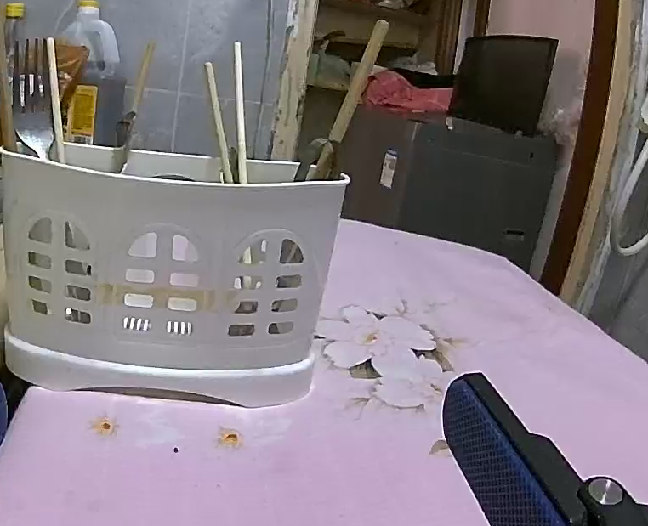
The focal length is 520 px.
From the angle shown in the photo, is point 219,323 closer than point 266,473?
No

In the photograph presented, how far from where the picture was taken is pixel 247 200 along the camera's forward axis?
9.52 inches

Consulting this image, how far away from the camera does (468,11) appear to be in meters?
1.94

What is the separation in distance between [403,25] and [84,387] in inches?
83.18

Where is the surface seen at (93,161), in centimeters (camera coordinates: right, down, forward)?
(-13.3, -5.9, 27.7)

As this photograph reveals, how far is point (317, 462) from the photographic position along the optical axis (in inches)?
9.80

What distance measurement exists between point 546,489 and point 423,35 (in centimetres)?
222.2

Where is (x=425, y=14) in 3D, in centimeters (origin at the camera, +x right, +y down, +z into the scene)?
(47.5, -104.1, 203.6)

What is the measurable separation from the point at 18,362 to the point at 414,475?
0.22 m

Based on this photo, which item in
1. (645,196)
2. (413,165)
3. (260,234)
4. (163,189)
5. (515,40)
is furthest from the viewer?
(515,40)

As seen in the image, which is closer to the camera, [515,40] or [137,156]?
[137,156]

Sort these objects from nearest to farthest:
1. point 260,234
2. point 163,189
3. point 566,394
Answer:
point 163,189, point 260,234, point 566,394

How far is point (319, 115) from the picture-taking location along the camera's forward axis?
211.4cm

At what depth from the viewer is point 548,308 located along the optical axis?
1.685ft

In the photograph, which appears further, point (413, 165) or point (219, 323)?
point (413, 165)

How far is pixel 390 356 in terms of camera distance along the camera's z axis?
1.208 feet

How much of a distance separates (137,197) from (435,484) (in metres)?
0.21

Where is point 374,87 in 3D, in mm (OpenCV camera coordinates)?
(207, -653, 1887)

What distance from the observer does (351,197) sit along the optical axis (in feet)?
5.25

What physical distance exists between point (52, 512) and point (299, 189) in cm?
18.6

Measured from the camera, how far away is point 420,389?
1.081 ft

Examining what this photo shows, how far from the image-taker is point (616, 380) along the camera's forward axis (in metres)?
0.39

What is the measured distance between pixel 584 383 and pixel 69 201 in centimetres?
39.1
